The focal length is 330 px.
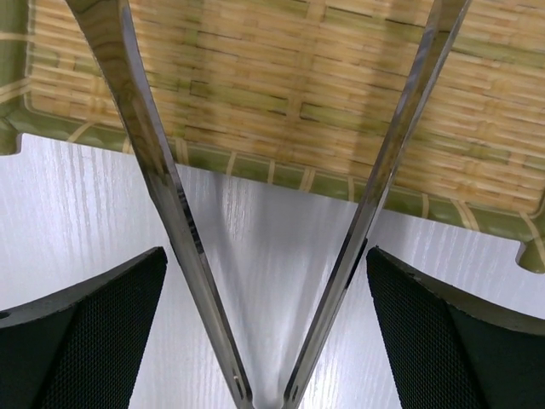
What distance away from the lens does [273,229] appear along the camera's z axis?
0.15 metres

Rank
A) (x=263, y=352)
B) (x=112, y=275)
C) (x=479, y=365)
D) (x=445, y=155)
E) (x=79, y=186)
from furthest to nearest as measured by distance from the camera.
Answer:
(x=263, y=352) → (x=79, y=186) → (x=445, y=155) → (x=112, y=275) → (x=479, y=365)

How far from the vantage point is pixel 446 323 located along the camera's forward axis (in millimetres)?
83

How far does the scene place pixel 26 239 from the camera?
0.16 metres

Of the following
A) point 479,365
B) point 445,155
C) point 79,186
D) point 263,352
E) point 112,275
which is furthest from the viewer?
point 263,352

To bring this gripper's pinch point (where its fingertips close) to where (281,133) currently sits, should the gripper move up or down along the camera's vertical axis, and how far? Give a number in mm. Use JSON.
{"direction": "up", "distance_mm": 49}

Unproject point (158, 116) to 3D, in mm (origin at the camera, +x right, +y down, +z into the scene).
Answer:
(-41, -33, 120)

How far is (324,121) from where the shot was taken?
0.420 ft

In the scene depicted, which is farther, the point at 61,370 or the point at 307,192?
the point at 307,192

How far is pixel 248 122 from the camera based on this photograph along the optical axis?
129 millimetres

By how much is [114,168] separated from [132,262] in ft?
0.16

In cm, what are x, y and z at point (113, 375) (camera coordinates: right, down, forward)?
(-4.8, 5.0, 9.9)

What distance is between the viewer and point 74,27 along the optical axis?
0.12 m

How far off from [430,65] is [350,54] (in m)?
0.03

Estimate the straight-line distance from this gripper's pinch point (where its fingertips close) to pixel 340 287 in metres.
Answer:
0.04

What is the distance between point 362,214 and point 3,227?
0.17m

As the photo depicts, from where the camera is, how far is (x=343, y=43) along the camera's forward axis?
0.12 metres

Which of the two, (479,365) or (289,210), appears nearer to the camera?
(479,365)

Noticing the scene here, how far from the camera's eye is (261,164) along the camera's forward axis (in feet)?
0.44

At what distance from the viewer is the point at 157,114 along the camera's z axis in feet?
0.39

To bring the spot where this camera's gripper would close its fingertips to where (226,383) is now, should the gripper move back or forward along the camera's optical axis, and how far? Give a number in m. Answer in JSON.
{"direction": "forward", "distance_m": 0.035}

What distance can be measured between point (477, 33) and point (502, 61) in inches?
0.54

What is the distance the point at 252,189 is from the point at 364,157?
4.8cm

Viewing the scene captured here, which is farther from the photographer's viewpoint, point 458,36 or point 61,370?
point 458,36

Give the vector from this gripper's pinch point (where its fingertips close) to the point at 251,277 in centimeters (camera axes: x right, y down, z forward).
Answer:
(-0.6, 1.3, 1.0)

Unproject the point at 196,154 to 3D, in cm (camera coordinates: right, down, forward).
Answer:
(-3.0, -2.1, 13.1)

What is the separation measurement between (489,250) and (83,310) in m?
0.16
